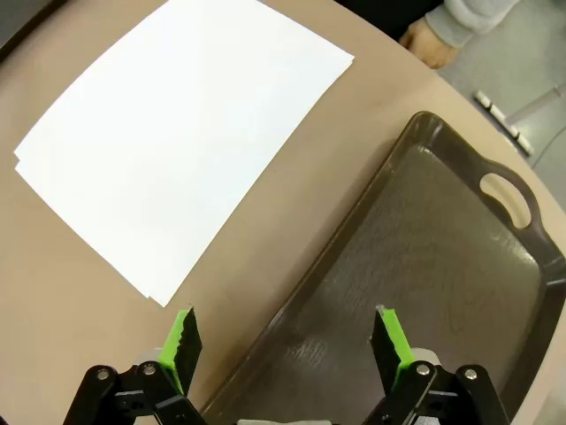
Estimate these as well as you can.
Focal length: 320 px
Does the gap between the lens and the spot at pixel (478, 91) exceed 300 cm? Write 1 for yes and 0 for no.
0
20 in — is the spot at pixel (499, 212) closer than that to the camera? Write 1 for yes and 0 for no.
1
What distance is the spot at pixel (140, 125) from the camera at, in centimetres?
I'd estimate 25.6 cm.
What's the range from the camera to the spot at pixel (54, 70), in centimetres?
Maybe 25.3 cm.
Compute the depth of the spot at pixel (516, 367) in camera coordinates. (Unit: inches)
10.4 in, roughly.
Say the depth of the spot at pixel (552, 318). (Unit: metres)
I'd estimate 0.264 m.
